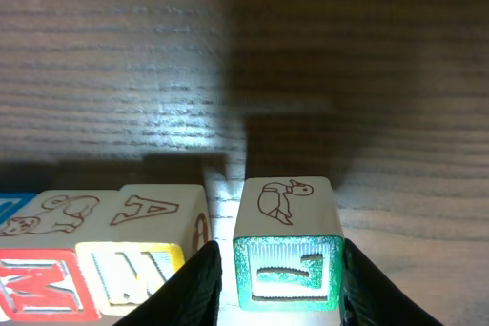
(1) How far is it from the fingertips to the green block at (286, 268), in meters? Format: JSON
Solution: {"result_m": 0.011}
(2) Camera distance of the yellow block at (143, 268), in meters? Format: JSON
Solution: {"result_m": 0.087}
(3) L/R offset to the yellow block at (143, 268) from the tips, in meters? Format: JSON Positive means left.
Solution: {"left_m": 0.037}
